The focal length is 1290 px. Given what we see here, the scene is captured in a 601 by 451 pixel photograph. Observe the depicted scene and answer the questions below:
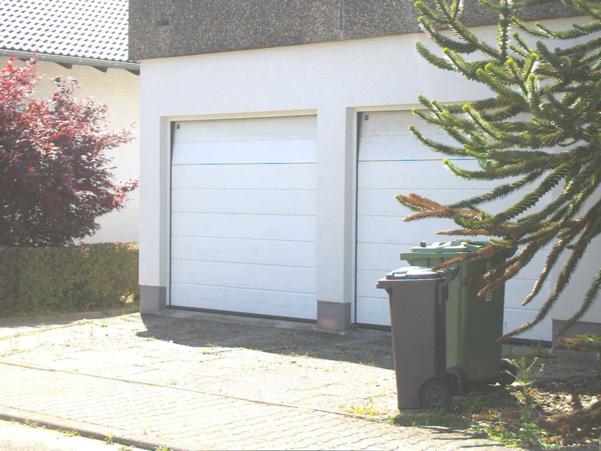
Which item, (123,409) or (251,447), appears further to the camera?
(123,409)

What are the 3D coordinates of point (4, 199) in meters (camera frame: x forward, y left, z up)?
(17.05, 3.94, 0.34)

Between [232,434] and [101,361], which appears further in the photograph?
[101,361]

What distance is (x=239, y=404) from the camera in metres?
9.14

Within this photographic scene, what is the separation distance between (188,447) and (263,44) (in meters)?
6.40

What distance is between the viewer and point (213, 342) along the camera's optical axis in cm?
1242

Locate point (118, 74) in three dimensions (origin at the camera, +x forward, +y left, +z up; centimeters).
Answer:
(2174, 308, 254)

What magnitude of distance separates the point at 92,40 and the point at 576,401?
1376 cm

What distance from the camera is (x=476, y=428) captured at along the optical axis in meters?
8.40

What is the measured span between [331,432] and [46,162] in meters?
9.57

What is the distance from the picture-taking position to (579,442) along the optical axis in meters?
7.98

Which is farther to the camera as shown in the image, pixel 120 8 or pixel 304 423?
pixel 120 8

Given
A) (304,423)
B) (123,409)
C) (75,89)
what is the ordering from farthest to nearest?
1. (75,89)
2. (123,409)
3. (304,423)

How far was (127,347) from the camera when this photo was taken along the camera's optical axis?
39.4 feet

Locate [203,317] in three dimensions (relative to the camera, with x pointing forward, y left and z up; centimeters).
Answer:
(1401, 106, -100)

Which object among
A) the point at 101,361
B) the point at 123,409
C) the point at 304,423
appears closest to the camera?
the point at 304,423

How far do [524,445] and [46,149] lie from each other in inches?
400

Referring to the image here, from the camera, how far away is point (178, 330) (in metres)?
13.2

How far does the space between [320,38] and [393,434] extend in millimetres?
5484

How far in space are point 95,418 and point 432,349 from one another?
7.55 ft

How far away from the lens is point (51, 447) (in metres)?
7.92

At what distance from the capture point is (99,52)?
20675mm

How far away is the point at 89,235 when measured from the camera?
57.0 ft
